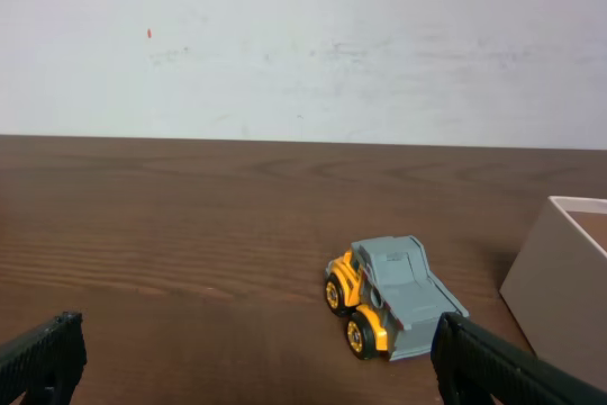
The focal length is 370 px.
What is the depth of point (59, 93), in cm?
61.2
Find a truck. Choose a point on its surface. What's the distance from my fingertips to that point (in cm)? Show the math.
Where the fingertips would meet: at (250, 332), depth ≈ 9.5 cm
Truck: at (387, 293), depth ≈ 24.6 cm
Ahead = object depth − fingertip depth = 24.6 − 9.5 = 15.1 cm
Right of the fingertips ≈ 9.1 cm
Down from the fingertips ≈ 2.7 cm
Distance = √(ahead² + right² + down²) = √(15.1² + 9.1² + 2.7²) = 17.8 cm
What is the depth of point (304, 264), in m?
0.361
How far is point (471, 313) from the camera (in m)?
0.309
